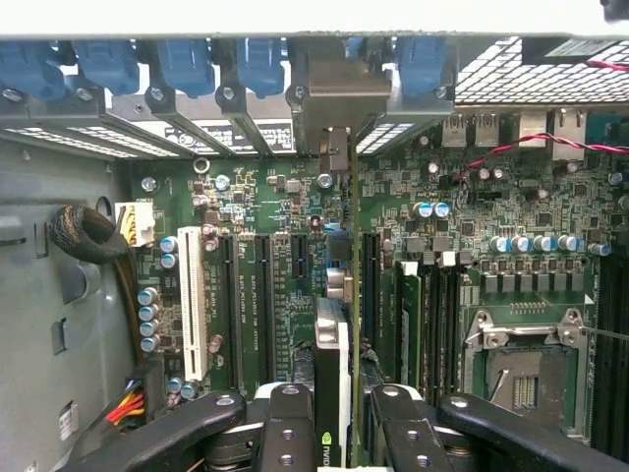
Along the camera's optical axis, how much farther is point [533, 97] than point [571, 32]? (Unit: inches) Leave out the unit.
4.1
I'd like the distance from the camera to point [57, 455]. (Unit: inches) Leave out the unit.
6.4
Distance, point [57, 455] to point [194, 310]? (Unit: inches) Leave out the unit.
3.4
